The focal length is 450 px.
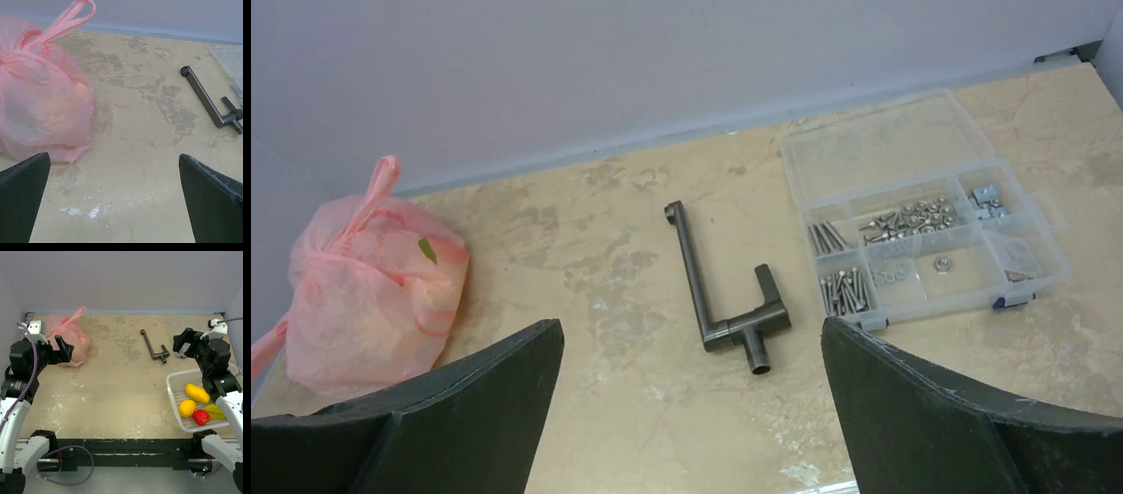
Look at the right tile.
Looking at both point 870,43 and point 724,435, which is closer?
point 724,435

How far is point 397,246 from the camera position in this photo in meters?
0.54

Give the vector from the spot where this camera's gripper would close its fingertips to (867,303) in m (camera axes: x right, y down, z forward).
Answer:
(0.164, 0.021, 0.273)

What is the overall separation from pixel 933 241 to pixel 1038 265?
86mm

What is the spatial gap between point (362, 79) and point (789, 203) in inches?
23.24

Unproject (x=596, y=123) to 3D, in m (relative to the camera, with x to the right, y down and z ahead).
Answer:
(-0.142, -0.187, 0.642)

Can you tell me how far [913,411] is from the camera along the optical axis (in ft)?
0.28

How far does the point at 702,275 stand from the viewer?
503 mm

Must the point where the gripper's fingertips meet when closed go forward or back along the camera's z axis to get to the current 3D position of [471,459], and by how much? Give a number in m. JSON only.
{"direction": "back", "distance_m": 0.060}

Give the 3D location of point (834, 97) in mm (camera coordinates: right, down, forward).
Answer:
(182, -203, 581)

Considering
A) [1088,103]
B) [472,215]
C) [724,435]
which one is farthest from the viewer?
[472,215]

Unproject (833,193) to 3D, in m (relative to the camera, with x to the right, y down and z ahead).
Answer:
(0.154, -0.068, 0.500)

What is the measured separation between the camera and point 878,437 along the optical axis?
0.10 meters

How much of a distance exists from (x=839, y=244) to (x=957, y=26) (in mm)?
287

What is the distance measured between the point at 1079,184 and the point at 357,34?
0.81 m

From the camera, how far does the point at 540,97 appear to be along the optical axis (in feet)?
1.99

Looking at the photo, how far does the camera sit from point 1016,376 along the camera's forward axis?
0.36 metres

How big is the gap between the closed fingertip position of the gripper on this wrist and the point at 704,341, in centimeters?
29.6

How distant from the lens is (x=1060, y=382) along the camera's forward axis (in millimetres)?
349

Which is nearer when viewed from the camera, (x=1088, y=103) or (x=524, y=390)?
(x=524, y=390)

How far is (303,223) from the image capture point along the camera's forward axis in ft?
2.53

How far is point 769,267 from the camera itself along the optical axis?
1.537 feet

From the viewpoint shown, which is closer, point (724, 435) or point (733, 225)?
point (724, 435)

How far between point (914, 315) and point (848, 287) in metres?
0.06

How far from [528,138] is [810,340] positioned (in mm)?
508

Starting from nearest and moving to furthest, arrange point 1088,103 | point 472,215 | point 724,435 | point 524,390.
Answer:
point 524,390, point 724,435, point 1088,103, point 472,215

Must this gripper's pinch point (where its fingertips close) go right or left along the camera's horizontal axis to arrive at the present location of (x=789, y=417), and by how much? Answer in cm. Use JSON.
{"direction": "right", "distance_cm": 8.6}
